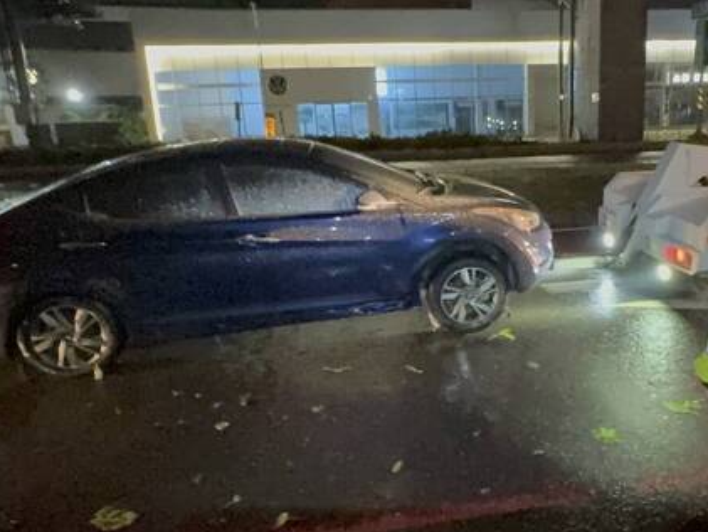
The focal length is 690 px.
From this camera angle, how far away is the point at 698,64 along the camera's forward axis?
838 inches

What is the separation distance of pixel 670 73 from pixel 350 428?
35.0m

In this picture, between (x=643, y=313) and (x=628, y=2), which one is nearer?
(x=643, y=313)

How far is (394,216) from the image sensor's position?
554 centimetres

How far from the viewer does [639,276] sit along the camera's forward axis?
22.9ft

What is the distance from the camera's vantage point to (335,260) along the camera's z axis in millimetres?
5526

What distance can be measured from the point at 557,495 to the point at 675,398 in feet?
4.79

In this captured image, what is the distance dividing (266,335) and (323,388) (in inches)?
52.2

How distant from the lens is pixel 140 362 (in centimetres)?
587

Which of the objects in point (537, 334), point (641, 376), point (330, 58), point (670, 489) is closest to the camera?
point (670, 489)

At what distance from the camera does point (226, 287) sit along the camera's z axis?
18.0 ft

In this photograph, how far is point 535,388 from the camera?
476 centimetres

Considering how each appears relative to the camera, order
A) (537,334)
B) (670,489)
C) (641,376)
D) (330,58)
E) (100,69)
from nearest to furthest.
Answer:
(670,489)
(641,376)
(537,334)
(330,58)
(100,69)

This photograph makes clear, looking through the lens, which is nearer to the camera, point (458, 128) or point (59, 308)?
point (59, 308)

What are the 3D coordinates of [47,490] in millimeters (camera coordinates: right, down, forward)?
(-1662, 1246, 4173)

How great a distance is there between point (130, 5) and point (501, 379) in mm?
35100

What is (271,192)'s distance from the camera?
548 centimetres

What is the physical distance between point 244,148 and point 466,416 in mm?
2660

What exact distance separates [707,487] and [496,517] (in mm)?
1164

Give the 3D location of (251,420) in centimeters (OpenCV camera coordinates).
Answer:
(-65, 102, 474)

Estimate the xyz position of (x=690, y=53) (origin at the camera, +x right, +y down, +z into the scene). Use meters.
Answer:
(17.15, -10.92, 33.25)

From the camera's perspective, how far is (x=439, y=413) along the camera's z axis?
457 cm

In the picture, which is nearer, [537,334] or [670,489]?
[670,489]
